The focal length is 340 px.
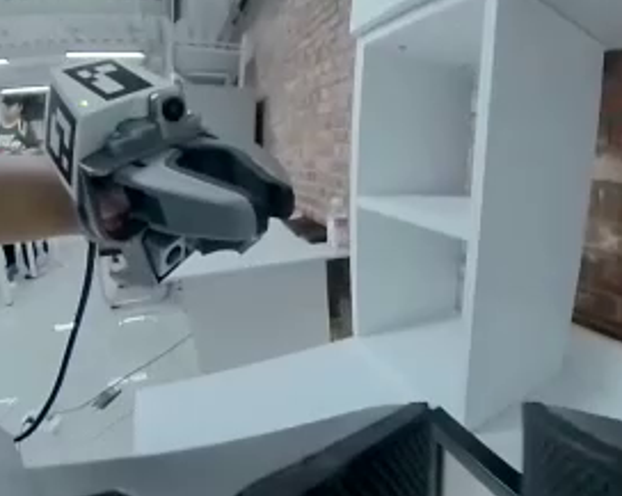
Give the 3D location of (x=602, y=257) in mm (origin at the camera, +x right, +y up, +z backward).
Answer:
(456, -20, -418)

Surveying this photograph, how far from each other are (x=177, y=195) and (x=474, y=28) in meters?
0.374

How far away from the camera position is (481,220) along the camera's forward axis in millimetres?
298

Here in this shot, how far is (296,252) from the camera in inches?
51.36

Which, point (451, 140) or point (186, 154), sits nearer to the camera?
point (186, 154)

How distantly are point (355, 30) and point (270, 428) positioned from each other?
1.862 ft

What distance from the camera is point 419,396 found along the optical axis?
44.9cm

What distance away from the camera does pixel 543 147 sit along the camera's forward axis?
1.004 ft

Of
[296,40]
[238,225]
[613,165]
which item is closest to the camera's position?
[238,225]

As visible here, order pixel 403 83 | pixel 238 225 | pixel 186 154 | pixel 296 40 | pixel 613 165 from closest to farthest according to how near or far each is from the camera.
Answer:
pixel 238 225 < pixel 186 154 < pixel 613 165 < pixel 403 83 < pixel 296 40

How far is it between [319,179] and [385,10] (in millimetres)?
1197

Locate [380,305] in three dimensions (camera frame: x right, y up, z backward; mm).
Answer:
(119, -103, -617)

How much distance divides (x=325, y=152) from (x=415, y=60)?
0.994m

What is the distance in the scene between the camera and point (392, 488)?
8.9cm

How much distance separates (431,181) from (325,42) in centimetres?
115.2

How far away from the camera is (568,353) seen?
42.1cm

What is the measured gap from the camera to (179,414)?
0.490 m

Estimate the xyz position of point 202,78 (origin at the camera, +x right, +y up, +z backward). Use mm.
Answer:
(-1134, 1570, -3391)

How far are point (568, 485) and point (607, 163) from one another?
0.547 m

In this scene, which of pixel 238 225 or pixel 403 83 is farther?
pixel 403 83

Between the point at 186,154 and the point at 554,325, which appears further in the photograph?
the point at 554,325

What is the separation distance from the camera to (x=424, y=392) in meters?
0.456

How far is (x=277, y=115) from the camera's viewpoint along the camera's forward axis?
2.172m
